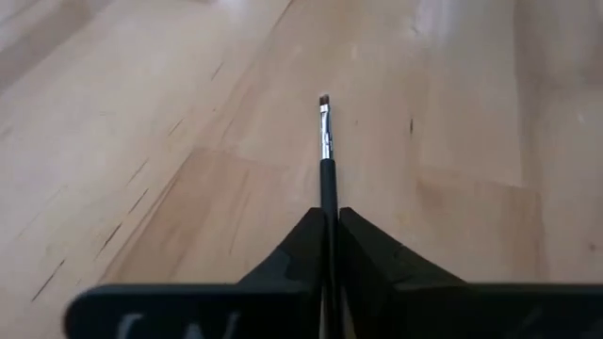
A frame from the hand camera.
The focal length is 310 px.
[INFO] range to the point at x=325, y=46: 4.0 inches
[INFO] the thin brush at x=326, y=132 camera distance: 3.4 inches
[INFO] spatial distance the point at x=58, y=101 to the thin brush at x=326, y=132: 3.5 inches
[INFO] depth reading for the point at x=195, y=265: 2.9 inches
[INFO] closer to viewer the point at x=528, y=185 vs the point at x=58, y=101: the point at x=528, y=185
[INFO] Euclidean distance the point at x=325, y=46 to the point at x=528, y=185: 2.8 inches
